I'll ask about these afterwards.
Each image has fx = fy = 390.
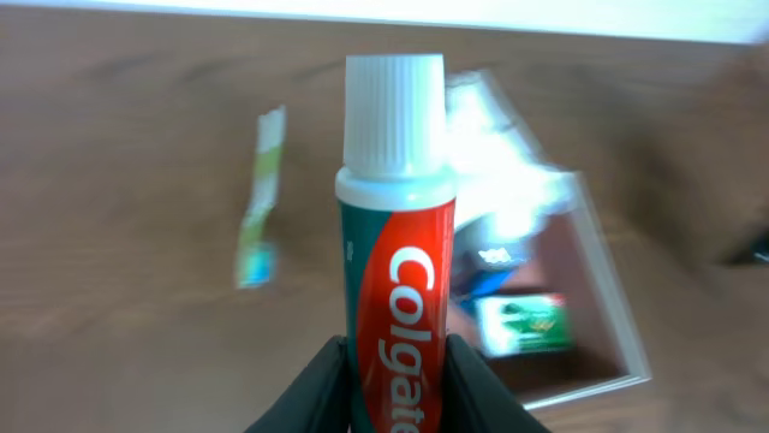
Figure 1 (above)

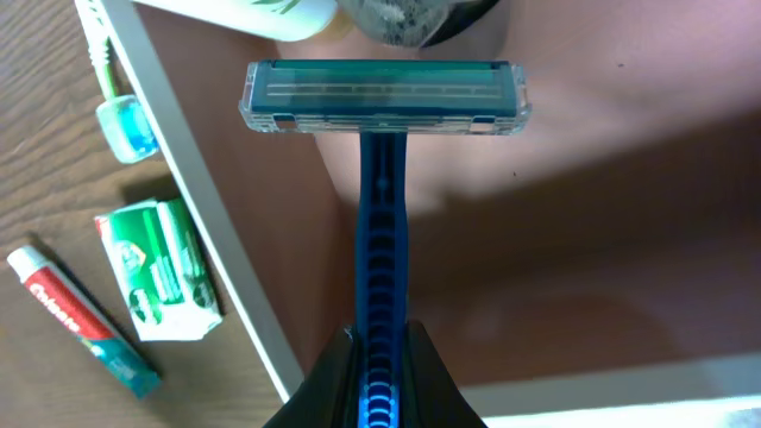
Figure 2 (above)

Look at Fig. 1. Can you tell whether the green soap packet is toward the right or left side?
Right
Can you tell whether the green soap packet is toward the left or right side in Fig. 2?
Left
